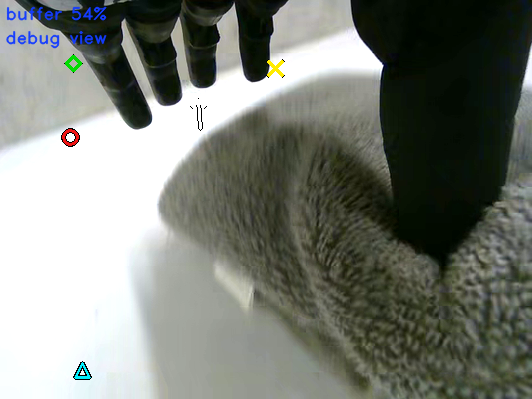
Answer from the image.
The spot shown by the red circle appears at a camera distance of 54.2 centimeters.
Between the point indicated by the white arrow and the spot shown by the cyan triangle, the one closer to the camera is the spot shown by the cyan triangle.
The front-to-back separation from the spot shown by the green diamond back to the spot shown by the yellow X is 9.0 centimeters.
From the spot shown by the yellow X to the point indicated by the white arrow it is 17.7 centimeters.
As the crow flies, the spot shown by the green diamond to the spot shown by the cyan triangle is 50.9 centimeters.
